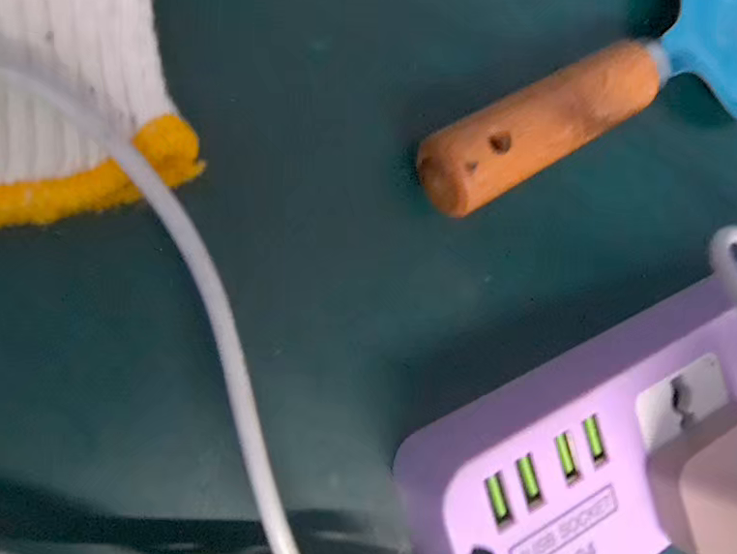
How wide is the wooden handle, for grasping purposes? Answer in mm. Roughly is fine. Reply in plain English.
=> roughly 21 mm
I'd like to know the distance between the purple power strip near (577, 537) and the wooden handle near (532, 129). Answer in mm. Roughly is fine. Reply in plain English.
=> It comes to 99 mm.
